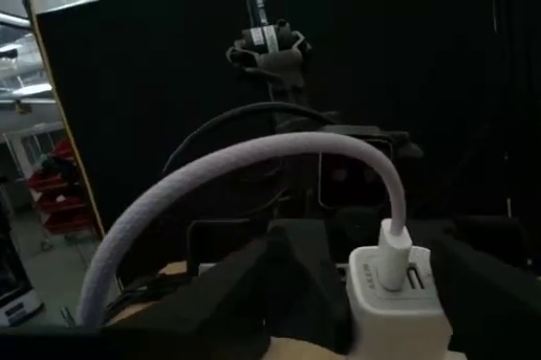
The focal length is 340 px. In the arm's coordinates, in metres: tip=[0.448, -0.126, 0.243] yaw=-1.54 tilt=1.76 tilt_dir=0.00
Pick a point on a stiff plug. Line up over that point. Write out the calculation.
Stiff plug: at (394, 246)
Going straight down, the gripper lands at: (357, 292)
Offset right in the picture ≈ 0.013 m
Offset up in the picture ≈ 0.000 m
Picture right, in the arm's axes = (cos(yaw), sin(yaw)) = (cos(-1.54), sin(-1.54)) = (0.031, -1.000)
Picture up, in the arm's axes = (-sin(yaw), cos(yaw)) = (1.000, 0.031)
Move = offset right · picture right + offset up · picture up = 0.013 · (0.031, -1.000) + 0.000 · (1.000, 0.031) = (0.000, -0.013) m
Target = tip + move = (0.448, -0.126) + (0.000, -0.013) = (0.448, -0.139) m
Distance to move = √(0.000² + (-0.013)²) = 0.013 m
Lined up before the move (within 0.02 m)? 0.013 < 0.02, so yes
